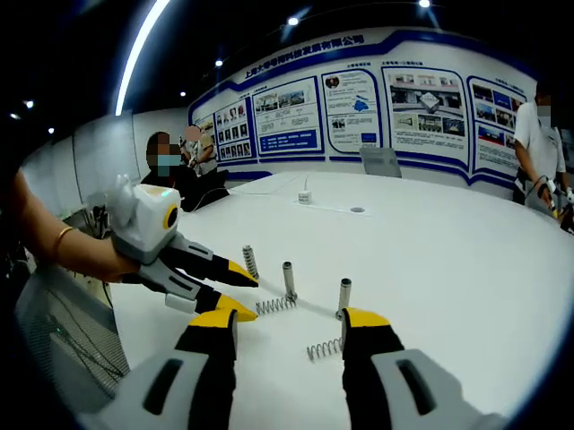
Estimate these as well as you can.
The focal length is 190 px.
Depth ordering question: the surface at x=228, y=197 in front of the surface at x=138, y=134 relative to the camera? Answer yes or no.
Yes.
Depth ordering question: the surface at x=352, y=225 in front of the surface at x=291, y=296 relative to the camera? Answer yes or no.
No.
Depth ordering question: the surface at x=239, y=144 in front of the surface at x=397, y=229 relative to the camera? Answer yes or no.
No.
the depth at the surface at x=358, y=113? Measure in cm.
182.4 cm.
